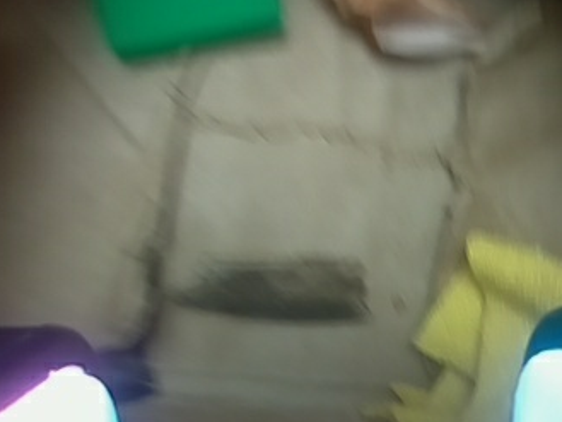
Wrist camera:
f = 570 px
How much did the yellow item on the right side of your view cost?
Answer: I can't tell what the yellow item cost from this photo.
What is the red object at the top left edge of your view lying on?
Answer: The object at the top left is green, not red, and it's lying on a pale tiled surface.
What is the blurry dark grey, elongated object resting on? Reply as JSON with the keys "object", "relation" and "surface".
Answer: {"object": "dark grey elongated object", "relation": "on", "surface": "pale tiled surface"}
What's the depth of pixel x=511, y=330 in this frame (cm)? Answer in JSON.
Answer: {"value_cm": 18.4}
